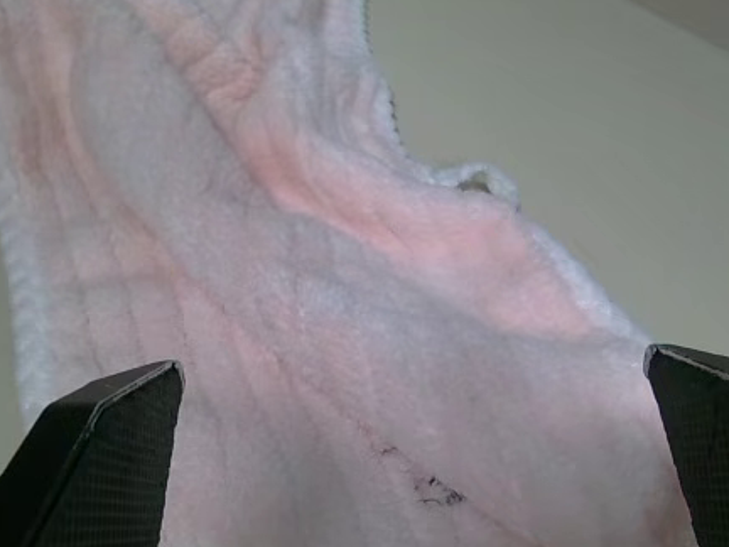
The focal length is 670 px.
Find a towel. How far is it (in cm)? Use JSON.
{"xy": [424, 527], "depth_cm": 16.0}
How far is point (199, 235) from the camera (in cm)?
20.0
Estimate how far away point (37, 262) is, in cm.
20.1
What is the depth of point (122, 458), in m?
0.08
